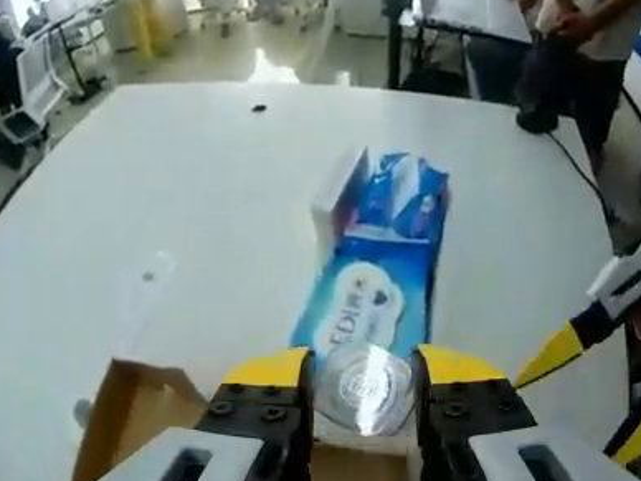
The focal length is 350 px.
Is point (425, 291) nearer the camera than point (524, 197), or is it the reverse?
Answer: Point (425, 291)
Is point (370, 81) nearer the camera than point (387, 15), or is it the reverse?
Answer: Point (387, 15)
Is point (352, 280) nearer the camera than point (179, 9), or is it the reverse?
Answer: Point (352, 280)
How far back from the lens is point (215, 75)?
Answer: About 2403 mm
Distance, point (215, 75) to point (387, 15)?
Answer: About 2058 mm
